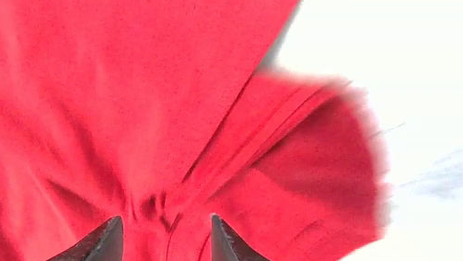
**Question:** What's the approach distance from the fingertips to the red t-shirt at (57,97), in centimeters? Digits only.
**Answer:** 8.3

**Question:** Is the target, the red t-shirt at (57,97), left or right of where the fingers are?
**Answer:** left

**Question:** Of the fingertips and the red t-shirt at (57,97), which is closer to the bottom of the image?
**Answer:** the fingertips

